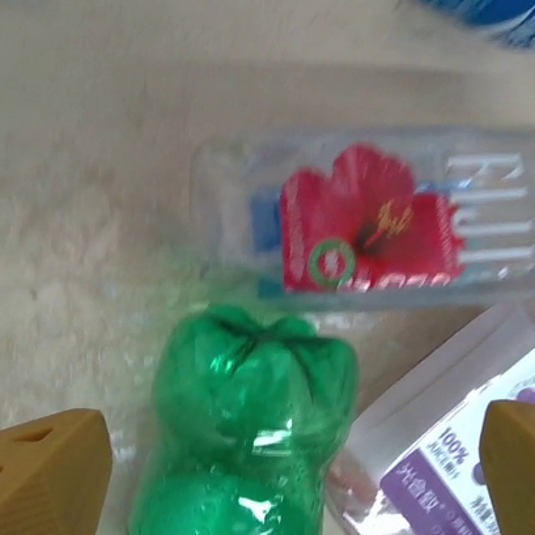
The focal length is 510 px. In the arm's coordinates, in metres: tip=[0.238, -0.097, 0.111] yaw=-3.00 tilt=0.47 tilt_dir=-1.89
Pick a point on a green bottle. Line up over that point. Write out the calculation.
Green bottle: at (242, 402)
Going straight down, the gripper lands at: (251, 357)
Gap right in the picture ≈ -0.003 m
Gap up in the picture ≈ -0.012 m
Picture right, in the arm's axes = (cos(yaw), sin(yaw)) = (cos(-3.00), sin(-3.00)) = (-0.990, -0.141)
Picture up, in the arm's axes = (-sin(yaw), cos(yaw)) = (0.141, -0.990)
Move = gap right × picture right + gap up × picture up = -0.003 × (-0.990, -0.141) + (-0.012) × (0.141, -0.990) = (0.001, 0.012) m
Target = tip + move = (0.238, -0.097) + (0.001, 0.012) = (0.239, -0.085) m
Length of the move = √(0.001² + 0.012²) = 0.012 m
Lined up before moving (within 0.02 m)? 0.012 < 0.02, so yes
